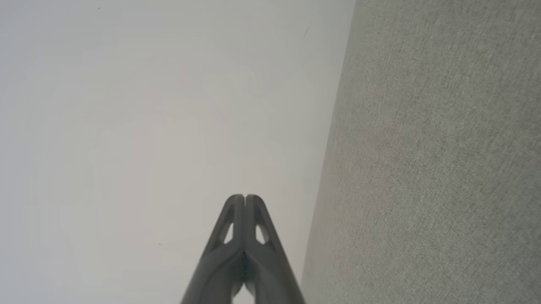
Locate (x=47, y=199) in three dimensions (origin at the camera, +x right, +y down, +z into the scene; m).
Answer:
(-0.405, 0.086, 0.513)

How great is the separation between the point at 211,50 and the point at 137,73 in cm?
12.3

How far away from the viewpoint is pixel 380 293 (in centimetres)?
24.6

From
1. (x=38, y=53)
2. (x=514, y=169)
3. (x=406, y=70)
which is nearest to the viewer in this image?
(x=514, y=169)

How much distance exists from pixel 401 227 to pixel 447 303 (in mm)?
56

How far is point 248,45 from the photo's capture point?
0.502 m

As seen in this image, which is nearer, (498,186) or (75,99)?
(498,186)

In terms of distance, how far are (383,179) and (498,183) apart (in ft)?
0.320

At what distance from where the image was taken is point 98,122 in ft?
1.605

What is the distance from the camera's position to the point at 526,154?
13.8 centimetres

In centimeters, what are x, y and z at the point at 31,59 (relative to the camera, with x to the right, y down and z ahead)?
(-36.0, -14.1, 43.6)

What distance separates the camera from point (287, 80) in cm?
53.1

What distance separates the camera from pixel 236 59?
19.91 inches

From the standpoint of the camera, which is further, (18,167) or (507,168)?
(18,167)

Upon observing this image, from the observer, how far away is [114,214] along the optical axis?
0.550 m

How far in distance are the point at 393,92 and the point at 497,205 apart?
112mm

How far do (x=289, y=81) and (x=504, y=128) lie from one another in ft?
1.333

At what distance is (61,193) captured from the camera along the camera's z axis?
0.514 meters

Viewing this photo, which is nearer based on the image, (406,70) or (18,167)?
(406,70)

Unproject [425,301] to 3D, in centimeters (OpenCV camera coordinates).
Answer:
(9.8, 9.6, 19.5)

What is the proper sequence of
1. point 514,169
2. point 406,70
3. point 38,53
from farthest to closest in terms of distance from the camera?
point 38,53, point 406,70, point 514,169

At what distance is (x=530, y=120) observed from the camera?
0.448 ft

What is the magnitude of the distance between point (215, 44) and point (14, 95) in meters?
0.326
